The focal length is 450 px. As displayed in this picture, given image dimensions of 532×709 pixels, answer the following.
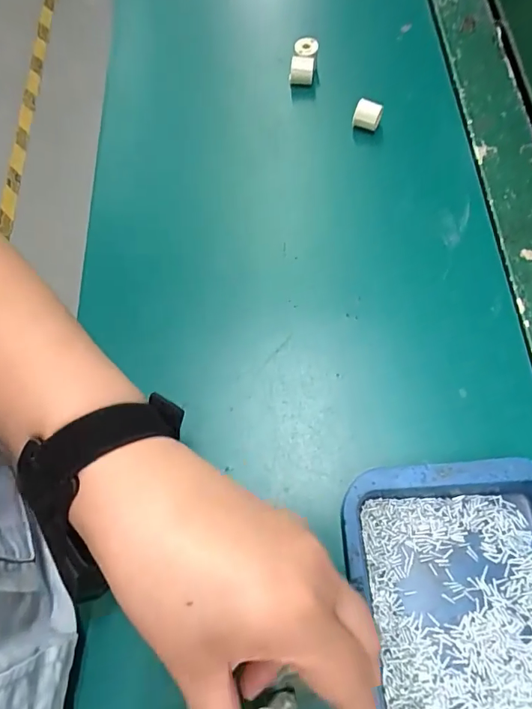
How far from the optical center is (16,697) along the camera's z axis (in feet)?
0.610

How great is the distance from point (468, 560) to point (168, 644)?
0.545ft

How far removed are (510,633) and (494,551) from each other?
39mm

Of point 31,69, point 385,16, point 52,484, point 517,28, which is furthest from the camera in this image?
point 31,69

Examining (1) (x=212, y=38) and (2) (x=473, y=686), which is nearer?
(2) (x=473, y=686)

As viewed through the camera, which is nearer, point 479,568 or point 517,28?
point 479,568

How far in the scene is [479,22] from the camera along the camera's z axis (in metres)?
0.399

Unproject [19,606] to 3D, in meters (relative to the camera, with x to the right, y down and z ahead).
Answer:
(-0.116, 0.118, 0.211)

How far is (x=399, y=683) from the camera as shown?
22.6cm

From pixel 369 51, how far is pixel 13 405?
40.8cm

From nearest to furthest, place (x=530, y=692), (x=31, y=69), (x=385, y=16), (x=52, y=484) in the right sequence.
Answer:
(x=52, y=484), (x=530, y=692), (x=385, y=16), (x=31, y=69)

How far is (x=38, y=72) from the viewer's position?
136.6cm

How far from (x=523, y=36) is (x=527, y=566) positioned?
2.458 ft

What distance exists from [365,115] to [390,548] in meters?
0.310

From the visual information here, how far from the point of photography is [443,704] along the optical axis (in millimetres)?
220

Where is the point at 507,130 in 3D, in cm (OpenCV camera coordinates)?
(19.0, -17.6, 35.3)

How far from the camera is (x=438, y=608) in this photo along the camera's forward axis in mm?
239

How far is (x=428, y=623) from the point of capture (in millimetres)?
237

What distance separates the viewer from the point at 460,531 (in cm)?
25.2

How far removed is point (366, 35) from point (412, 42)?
0.166 ft

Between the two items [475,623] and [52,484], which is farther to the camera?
[475,623]

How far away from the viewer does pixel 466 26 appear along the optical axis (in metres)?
0.400

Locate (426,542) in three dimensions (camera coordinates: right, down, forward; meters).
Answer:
(0.090, 0.105, 0.251)
